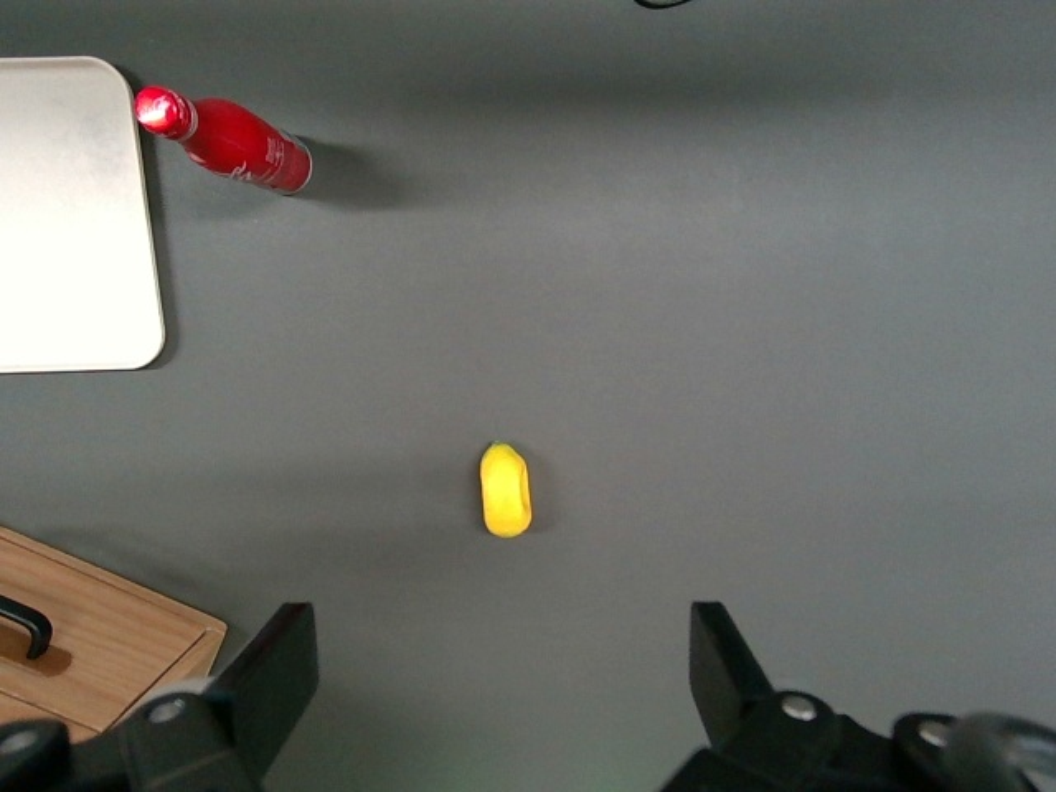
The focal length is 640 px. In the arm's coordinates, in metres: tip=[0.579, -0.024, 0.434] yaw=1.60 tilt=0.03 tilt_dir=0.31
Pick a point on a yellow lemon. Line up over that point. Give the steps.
Yellow lemon: at (505, 487)
Where the gripper would land: (523, 379)
Gap right in the picture: about -0.018 m
Gap up in the picture: about -0.090 m
Picture right, in the arm's axes = (cos(yaw), sin(yaw)) = (cos(1.60), sin(1.60)) = (-0.029, 1.000)
Picture up, in the arm's axes = (-sin(yaw), cos(yaw)) = (-1.000, -0.029)
Move = gap right * picture right + gap up * picture up = -0.018 * (-0.029, 1.000) + (-0.090) * (-1.000, -0.029) = (0.091, -0.015) m
New position = tip + move = (0.579, -0.024) + (0.091, -0.015) = (0.670, -0.039) m
Distance to move = sqrt(0.091^2 + (-0.015)^2) = 0.092 m
Lined up before moving (within 0.02 m)? 0.092 >= 0.02, so no
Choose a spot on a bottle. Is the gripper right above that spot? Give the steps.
Bottle: at (230, 142)
Where the gripper would land: (523, 379)
Gap right in the picture: about -0.190 m
Gap up in the picture: about 0.183 m
Picture right, in the arm's axes = (cos(yaw), sin(yaw)) = (cos(1.60), sin(1.60)) = (-0.029, 1.000)
Picture up, in the arm's axes = (-sin(yaw), cos(yaw)) = (-1.000, -0.029)
Move = gap right * picture right + gap up * picture up = -0.190 * (-0.029, 1.000) + 0.183 * (-1.000, -0.029) = (-0.177, -0.195) m
New position = tip + move = (0.579, -0.024) + (-0.177, -0.195) = (0.402, -0.219) m
Distance to move = sqrt((-0.177)^2 + (-0.195)^2) = 0.263 m
Lined up (within 0.02 m)? 0.263 >= 0.02, so no
